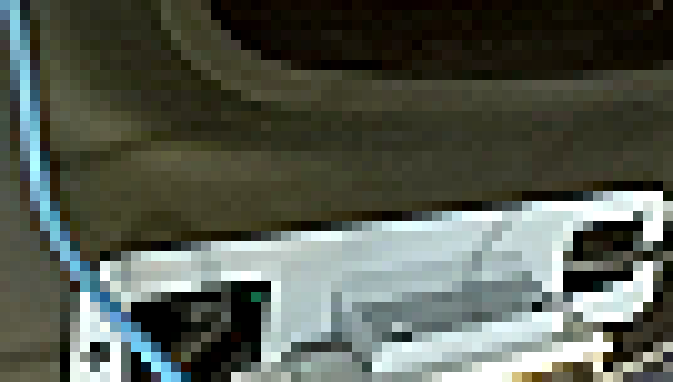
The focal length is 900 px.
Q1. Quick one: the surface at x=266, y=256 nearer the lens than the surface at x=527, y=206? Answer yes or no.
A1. yes

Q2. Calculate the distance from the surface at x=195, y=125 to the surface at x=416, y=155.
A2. 72 millimeters

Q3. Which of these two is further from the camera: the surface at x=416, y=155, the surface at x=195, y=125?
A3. the surface at x=416, y=155

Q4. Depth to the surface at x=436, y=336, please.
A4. 265 millimeters

